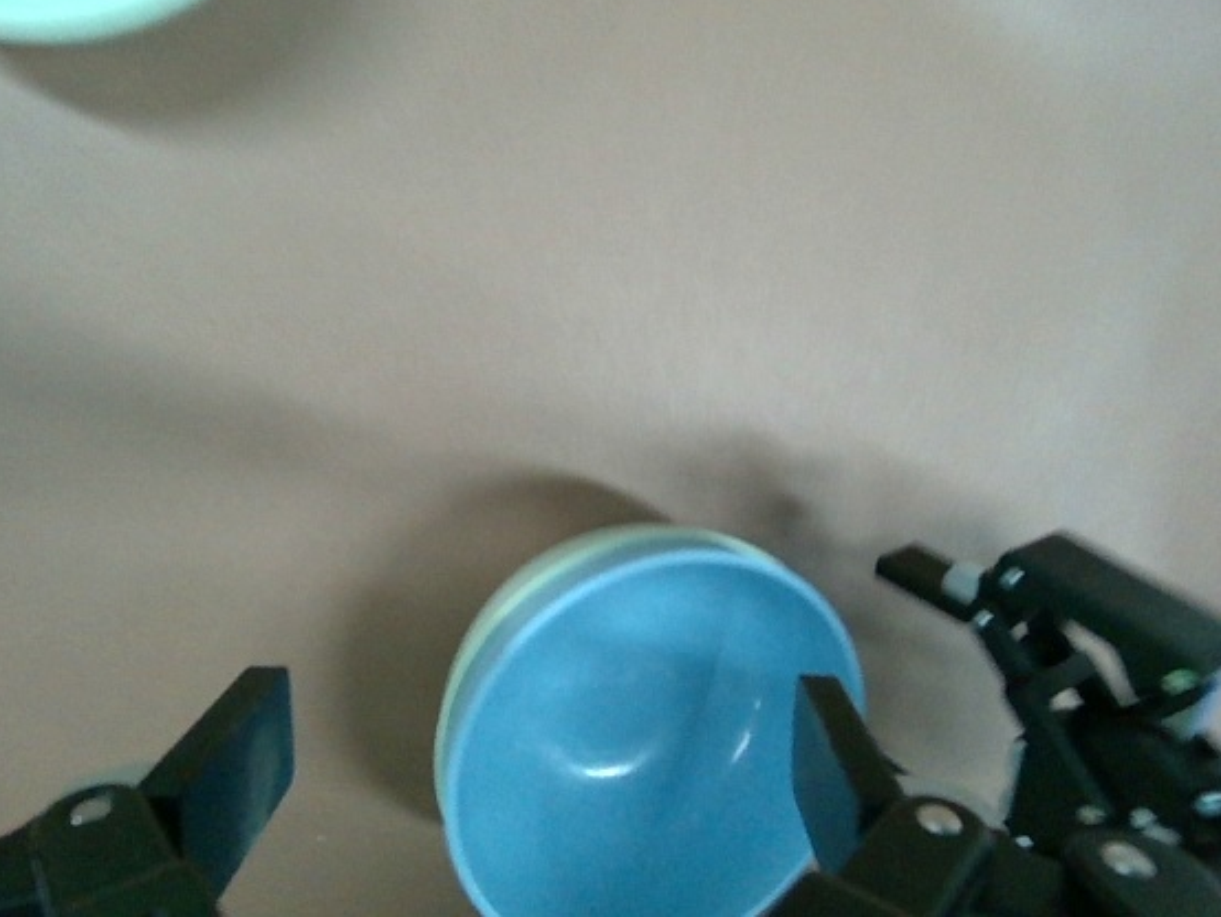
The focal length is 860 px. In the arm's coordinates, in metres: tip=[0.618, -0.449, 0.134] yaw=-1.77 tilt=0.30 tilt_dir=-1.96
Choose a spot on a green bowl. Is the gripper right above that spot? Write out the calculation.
Green bowl: at (463, 682)
Where the gripper would land: (453, 527)
Error right in the image ≈ -0.006 m
Error up in the image ≈ -0.027 m
Image right, in the arm's axes = (cos(yaw), sin(yaw)) = (cos(-1.77), sin(-1.77)) = (-0.198, -0.980)
Image up, in the arm's axes = (-sin(yaw), cos(yaw)) = (0.980, -0.198)
Move = error right * image right + error up * image up = -0.006 * (-0.198, -0.980) + (-0.027) * (0.980, -0.198) = (-0.025, 0.011) m
Goal = tip + move = (0.618, -0.449) + (-0.025, 0.011) = (0.593, -0.438) m
Length of the move = sqrt((-0.025)^2 + 0.011^2) = 0.027 m
Lined up (within 0.02 m)? 0.027 >= 0.02, so no
